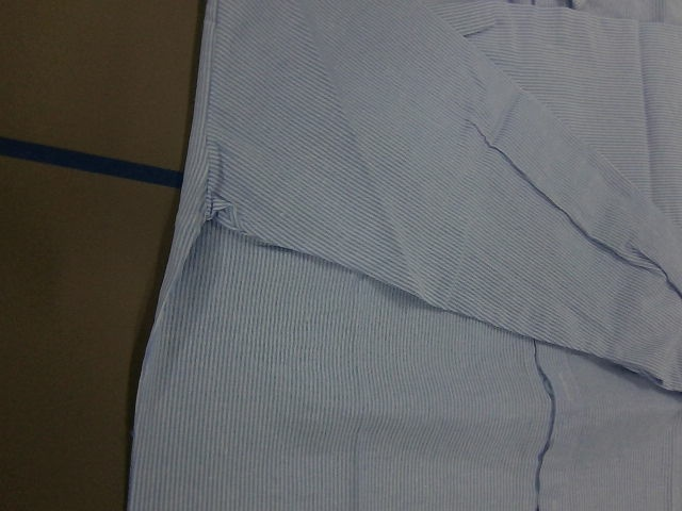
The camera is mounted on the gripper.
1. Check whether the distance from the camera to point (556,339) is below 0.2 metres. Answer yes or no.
No.
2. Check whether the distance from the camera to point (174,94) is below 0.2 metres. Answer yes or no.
No.
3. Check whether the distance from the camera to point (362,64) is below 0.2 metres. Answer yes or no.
No.
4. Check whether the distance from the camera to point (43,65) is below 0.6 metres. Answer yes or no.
Yes.
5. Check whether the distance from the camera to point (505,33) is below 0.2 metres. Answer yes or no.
No.
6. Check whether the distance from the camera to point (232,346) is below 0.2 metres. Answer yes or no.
No.
